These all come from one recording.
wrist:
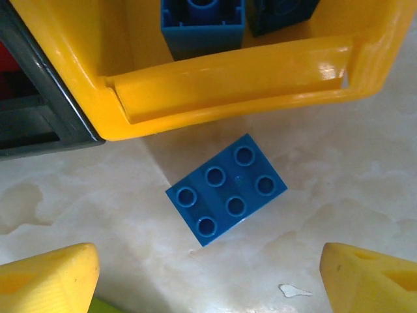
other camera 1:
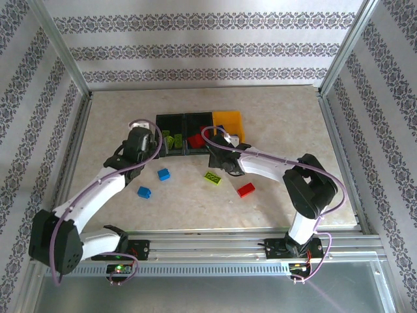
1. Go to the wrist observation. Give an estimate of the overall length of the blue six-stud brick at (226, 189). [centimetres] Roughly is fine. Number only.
5
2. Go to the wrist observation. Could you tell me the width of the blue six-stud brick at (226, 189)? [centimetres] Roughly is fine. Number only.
3
